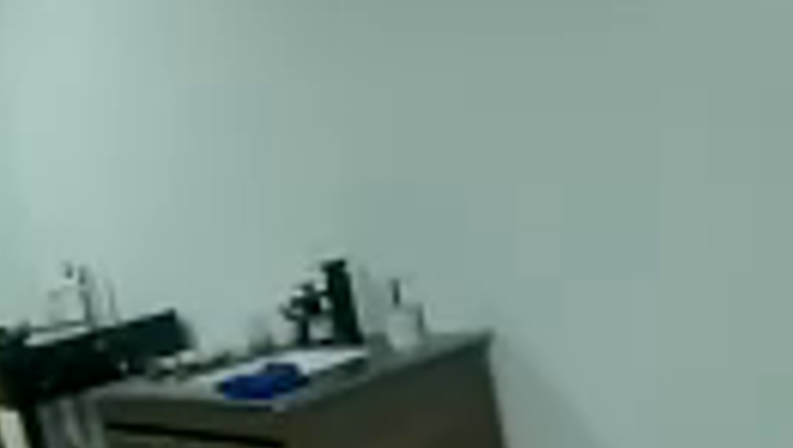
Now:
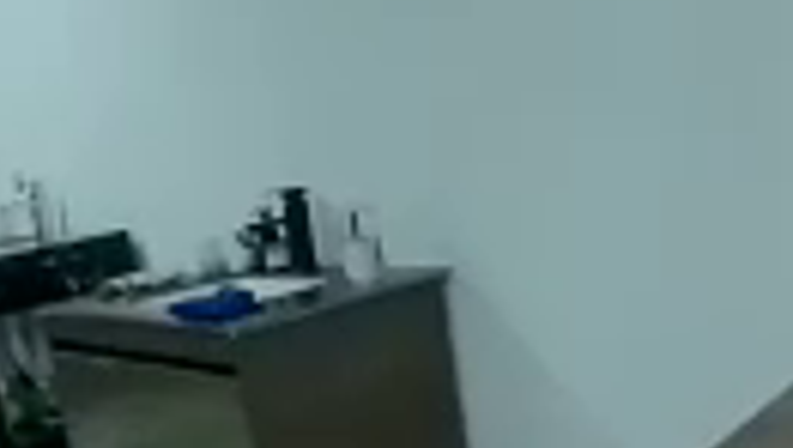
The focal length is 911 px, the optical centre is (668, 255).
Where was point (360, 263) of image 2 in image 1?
[403, 331]
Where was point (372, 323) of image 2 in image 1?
[417, 391]
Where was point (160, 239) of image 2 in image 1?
[207, 317]
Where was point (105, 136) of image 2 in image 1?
[151, 217]
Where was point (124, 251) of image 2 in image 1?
[172, 330]
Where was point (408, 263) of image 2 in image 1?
[450, 329]
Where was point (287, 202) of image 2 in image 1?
[329, 275]
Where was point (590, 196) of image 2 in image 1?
[624, 253]
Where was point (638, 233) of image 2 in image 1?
[674, 286]
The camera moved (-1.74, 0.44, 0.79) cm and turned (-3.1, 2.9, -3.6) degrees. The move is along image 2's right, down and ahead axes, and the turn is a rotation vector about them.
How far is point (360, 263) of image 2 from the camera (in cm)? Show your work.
Same point in image 1: (403, 331)
Lens distortion: too large to triangulate
Depth by eye ≈ 161.6 cm
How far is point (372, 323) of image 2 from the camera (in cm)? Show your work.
Same point in image 1: (417, 391)
Lens distortion: too large to triangulate
Depth by eye ≈ 152.8 cm
